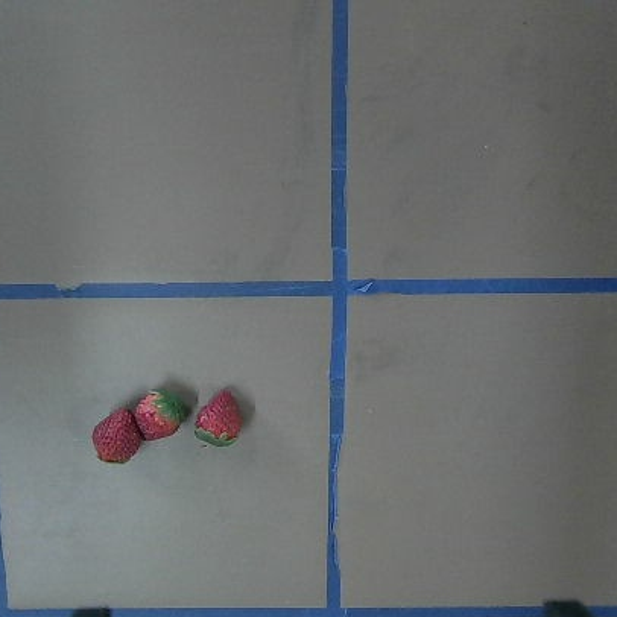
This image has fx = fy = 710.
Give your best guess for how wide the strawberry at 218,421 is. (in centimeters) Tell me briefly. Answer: For the strawberry at 218,421, the width is 3.2 cm.
